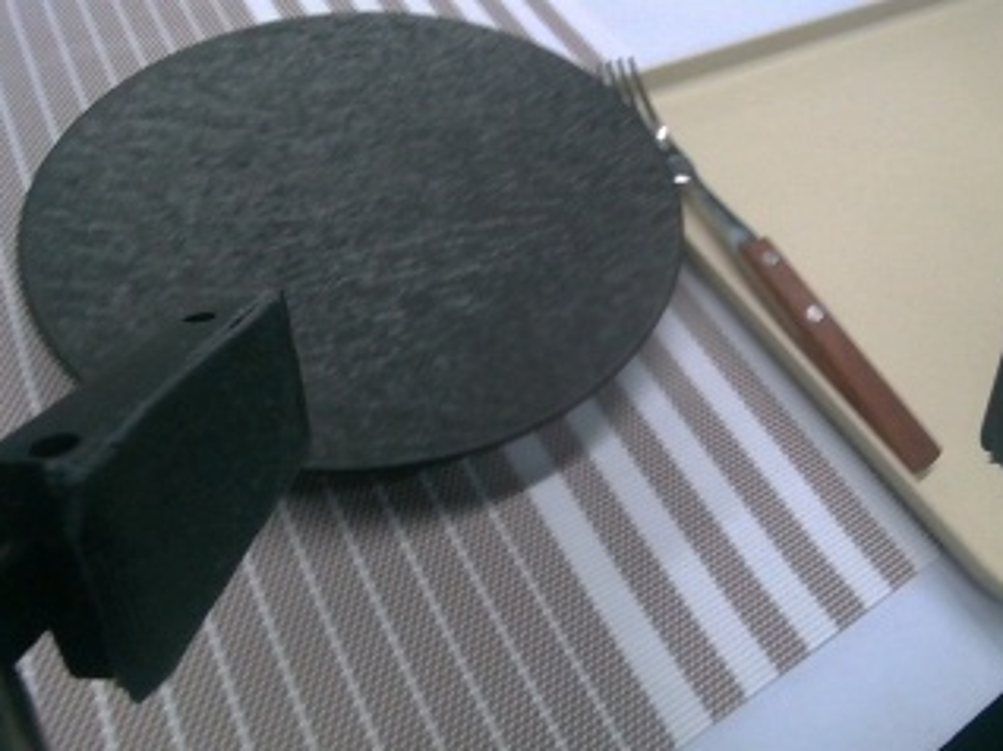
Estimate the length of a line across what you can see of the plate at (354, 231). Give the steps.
Actual size ≈ 20.5 cm
Edges: (20, 241), (682, 241)
Size in the image = 682 - 20 = 662 px
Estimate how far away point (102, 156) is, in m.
0.229
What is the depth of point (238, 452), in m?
0.073
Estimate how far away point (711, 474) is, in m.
0.215
